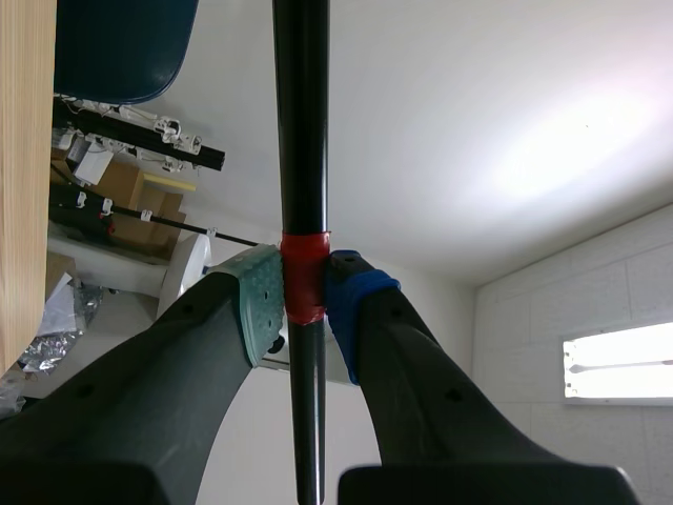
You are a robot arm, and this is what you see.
### Of the point at (0, 255) and the point at (14, 324), which sits deeper in the scene?
(1) the point at (14, 324) (2) the point at (0, 255)
(1)

### Compute the depth of the point at (541, 203) in camera coordinates.
(1) 3.75 m (2) 1.87 m (3) 0.94 m
(2)

### What's the distance to the point at (586, 270) from the camera position?
(1) 17.73 m (2) 4.20 m (3) 8.63 m (4) 2.04 m
(4)

### What distance separates the point at (87, 362) from the point at (340, 377)?
(1) 1.43 m (2) 3.10 m
(1)

### How much distance separates the camera from the point at (87, 362)?
(1) 0.69 m (2) 2.19 m (3) 1.23 m
(2)

### how far between the point at (14, 324) and the point at (271, 184)
(1) 1.69 m (2) 3.21 m
(1)

### Please tell me whether the point at (340, 377) or the point at (271, 184) is farther from the camera.
(1) the point at (340, 377) (2) the point at (271, 184)
(1)

